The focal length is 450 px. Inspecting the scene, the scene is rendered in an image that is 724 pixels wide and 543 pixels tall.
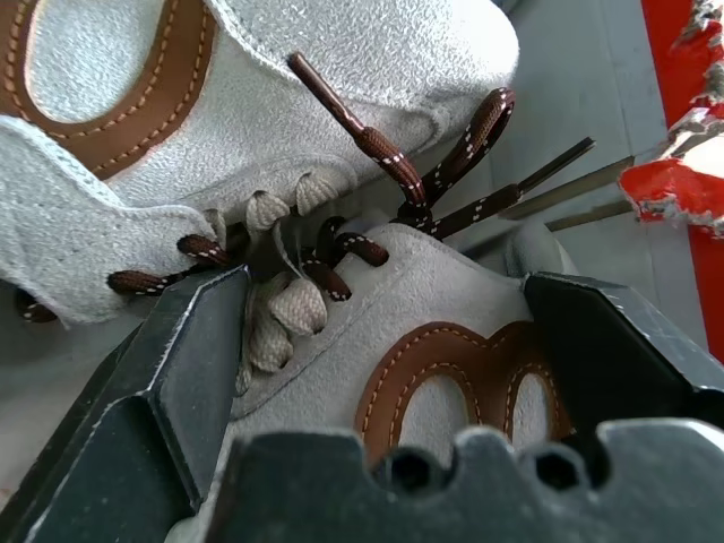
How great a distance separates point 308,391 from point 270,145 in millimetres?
56

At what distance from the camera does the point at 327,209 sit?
0.118 m

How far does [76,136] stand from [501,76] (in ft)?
0.305

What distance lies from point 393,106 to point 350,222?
0.029 meters

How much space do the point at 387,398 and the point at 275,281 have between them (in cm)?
3.6

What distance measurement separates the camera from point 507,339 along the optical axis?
0.098m

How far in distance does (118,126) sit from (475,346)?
88mm

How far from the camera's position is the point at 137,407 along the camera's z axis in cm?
5.8

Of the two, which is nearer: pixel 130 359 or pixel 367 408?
pixel 130 359

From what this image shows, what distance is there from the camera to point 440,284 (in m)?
0.100

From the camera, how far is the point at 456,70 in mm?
99

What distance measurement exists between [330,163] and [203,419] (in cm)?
6.3

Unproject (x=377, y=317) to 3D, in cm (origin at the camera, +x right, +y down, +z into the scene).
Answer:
(0.4, 1.0, 9.4)

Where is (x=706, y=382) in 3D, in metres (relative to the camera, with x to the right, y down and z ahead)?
(0.047, 0.015, 0.059)

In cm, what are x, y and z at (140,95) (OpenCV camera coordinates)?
(-4.5, -3.7, 9.3)

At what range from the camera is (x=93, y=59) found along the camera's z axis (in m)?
0.090

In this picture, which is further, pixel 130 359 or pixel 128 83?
pixel 128 83

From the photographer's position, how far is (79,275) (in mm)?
91

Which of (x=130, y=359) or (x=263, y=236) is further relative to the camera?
(x=263, y=236)

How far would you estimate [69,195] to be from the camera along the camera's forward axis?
84mm

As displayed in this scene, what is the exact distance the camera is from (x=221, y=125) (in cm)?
9.8
